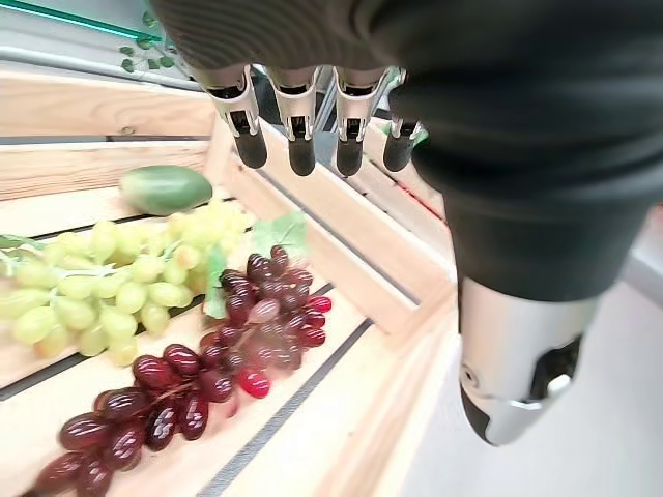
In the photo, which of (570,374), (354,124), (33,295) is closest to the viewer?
(570,374)

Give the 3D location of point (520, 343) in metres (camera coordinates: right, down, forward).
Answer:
(0.041, 0.017, 0.073)

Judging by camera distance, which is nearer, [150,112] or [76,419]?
[76,419]

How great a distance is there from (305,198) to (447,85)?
0.363 metres

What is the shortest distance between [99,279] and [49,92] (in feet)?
0.612

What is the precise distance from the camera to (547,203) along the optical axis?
0.054m

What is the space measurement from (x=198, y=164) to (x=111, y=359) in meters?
0.268

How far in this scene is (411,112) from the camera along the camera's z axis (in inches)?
2.39

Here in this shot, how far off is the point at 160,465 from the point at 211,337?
87 mm

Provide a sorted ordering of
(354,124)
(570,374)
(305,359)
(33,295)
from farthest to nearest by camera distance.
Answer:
(305,359) > (33,295) > (354,124) > (570,374)

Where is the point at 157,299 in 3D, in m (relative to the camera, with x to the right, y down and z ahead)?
(-0.143, 0.026, 0.258)

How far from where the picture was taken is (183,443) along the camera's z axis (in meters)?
0.221

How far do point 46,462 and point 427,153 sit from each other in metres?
0.255

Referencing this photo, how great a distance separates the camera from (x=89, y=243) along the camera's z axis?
0.262 metres

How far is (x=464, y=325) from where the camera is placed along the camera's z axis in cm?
8.4

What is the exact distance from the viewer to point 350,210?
0.376 m

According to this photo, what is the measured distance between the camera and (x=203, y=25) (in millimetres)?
63

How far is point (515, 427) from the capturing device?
0.086 m

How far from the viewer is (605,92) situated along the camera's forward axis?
44mm

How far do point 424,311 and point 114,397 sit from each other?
276mm

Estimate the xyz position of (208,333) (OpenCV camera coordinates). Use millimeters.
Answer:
(-109, 56, 271)

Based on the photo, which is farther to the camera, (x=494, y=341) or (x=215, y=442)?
(x=215, y=442)

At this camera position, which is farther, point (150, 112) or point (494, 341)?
point (150, 112)
